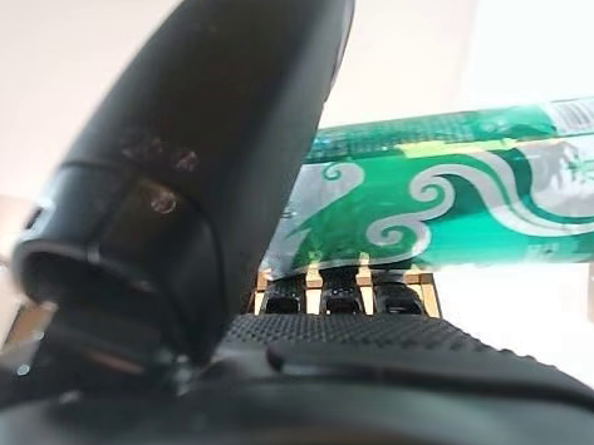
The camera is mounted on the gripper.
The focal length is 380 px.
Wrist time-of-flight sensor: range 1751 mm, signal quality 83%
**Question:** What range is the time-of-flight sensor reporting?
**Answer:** The time-of-flight sensor reports a range of 1751 mm.

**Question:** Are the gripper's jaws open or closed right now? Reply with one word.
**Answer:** Open

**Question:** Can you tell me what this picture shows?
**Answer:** A close-up view past black gripper parts shows a shiny green item with silver swirls and a barcode, against a pale, bright background.

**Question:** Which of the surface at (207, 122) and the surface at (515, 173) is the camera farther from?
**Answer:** the surface at (515, 173)

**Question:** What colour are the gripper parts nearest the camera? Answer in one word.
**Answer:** Black

